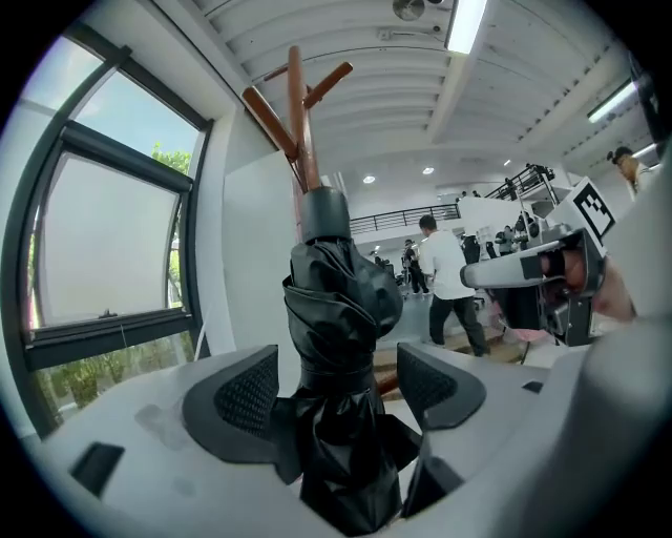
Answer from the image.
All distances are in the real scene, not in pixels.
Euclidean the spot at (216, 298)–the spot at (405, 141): 258.7 cm
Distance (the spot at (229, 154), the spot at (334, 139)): 149.1 cm
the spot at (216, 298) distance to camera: 70.5 cm
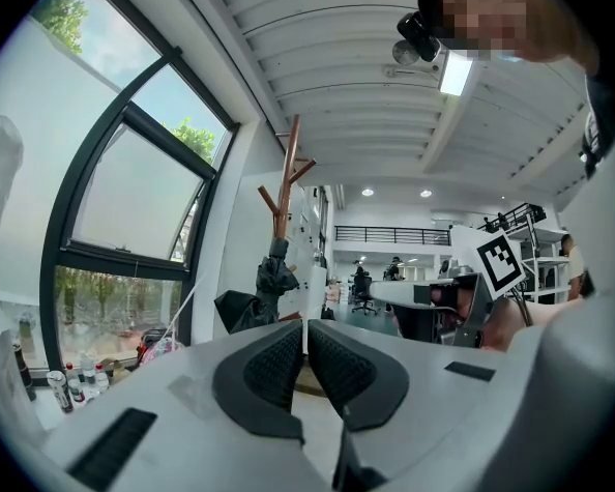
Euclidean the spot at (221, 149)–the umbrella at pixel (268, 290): 154.0 cm
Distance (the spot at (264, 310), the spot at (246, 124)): 176.2 cm
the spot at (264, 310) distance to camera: 27.9 cm
